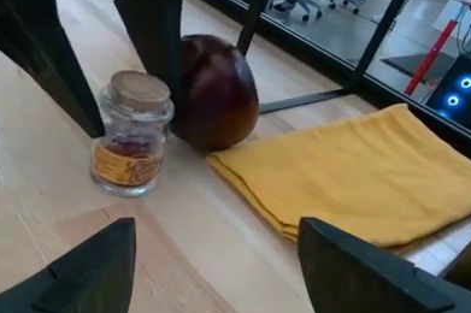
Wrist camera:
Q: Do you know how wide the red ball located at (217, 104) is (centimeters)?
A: roughly 4.6 centimeters
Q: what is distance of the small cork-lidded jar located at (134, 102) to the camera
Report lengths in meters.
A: roughly 0.196 meters
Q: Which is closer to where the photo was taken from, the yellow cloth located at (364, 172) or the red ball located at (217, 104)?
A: the red ball
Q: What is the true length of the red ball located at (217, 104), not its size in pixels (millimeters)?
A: roughly 69 millimeters
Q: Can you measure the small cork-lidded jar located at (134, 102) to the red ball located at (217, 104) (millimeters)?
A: roughly 58 millimeters
